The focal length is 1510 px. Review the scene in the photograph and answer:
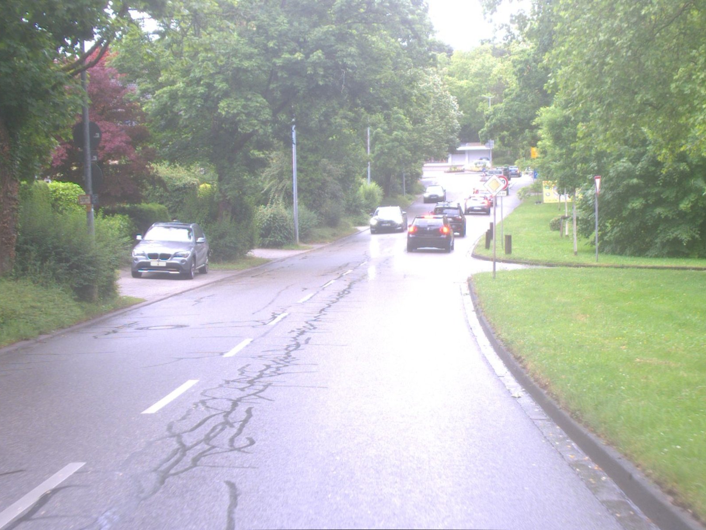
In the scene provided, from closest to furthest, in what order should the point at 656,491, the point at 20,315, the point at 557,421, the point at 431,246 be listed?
the point at 656,491 → the point at 557,421 → the point at 20,315 → the point at 431,246

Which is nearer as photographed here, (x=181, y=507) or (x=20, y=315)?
(x=181, y=507)

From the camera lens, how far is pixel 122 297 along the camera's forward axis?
31992mm

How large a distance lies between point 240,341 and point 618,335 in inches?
218

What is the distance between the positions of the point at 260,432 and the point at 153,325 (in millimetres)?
14516

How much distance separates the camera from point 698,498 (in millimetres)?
8001

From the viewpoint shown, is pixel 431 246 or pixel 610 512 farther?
pixel 431 246

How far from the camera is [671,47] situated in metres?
39.6

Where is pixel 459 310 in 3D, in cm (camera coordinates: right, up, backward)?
(207, -89, -2949)

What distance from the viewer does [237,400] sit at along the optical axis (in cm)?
1447

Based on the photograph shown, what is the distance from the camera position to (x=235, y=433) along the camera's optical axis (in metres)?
12.0

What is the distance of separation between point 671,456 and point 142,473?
3.44 meters

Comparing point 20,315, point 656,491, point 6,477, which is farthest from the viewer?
point 20,315

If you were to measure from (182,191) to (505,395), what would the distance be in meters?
37.7

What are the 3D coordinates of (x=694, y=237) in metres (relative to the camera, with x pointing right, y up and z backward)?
(12.48, 1.01, -55.20)

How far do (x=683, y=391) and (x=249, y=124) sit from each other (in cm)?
4128

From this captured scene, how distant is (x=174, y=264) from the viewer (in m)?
42.8

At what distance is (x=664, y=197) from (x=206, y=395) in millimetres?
43802

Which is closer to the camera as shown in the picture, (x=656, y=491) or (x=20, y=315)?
(x=656, y=491)

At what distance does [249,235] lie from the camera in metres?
51.1

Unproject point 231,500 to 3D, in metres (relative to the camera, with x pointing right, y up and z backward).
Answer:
(-0.73, -1.40, -9.09)

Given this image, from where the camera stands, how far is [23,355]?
21.6 meters

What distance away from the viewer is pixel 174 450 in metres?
11.1
